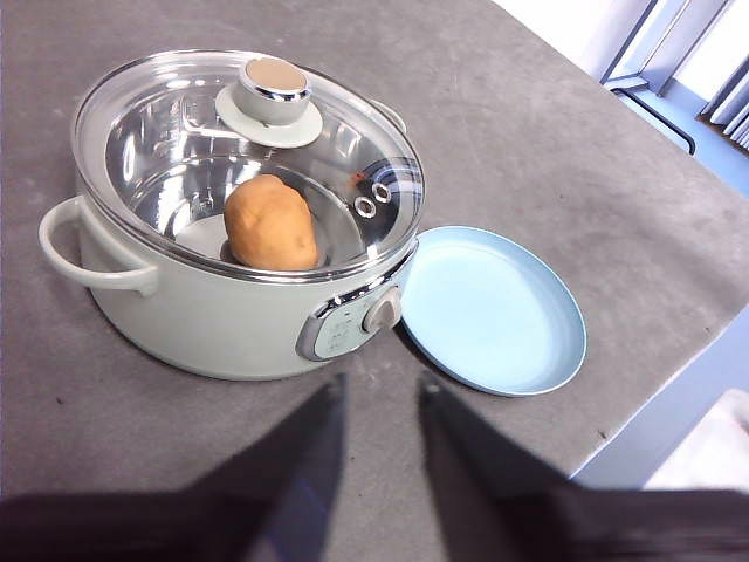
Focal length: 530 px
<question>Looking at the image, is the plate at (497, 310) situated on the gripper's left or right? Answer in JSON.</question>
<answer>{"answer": "right"}</answer>
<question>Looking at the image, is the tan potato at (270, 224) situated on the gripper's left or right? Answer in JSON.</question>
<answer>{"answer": "left"}</answer>
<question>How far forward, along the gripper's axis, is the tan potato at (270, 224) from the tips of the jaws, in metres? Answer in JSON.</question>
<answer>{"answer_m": 0.253}</answer>
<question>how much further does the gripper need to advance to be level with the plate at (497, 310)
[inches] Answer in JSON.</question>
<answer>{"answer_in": 14.7}</answer>
